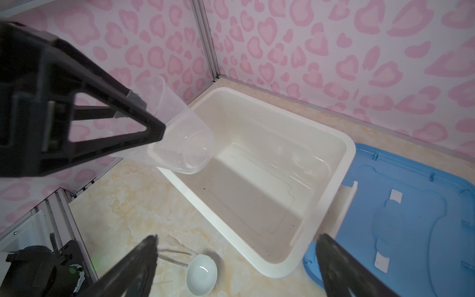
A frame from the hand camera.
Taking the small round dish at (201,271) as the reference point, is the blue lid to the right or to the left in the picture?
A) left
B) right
B
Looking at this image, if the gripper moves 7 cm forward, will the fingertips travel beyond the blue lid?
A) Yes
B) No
B
